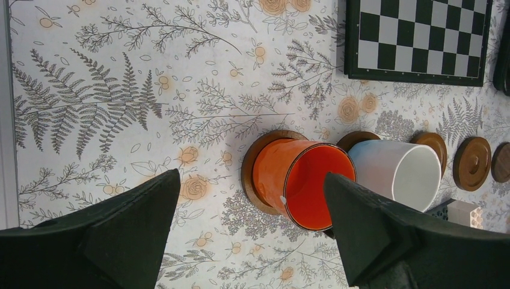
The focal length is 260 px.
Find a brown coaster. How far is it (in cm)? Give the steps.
Position in the image: (471, 161)
Edges: (468, 190), (476, 137)
Size in pixels = sqrt((476 - 468)**2 + (190 - 137)**2) = 54 px
Real size ~ 10.6 cm
Distance = focal length * real size / size in pixels = 260 * 10.6 / 54 = 51.0 cm
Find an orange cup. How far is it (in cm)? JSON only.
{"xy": [287, 161], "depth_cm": 24.4}
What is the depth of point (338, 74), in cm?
35.8
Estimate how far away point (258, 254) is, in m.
0.341
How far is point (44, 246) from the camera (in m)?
0.054
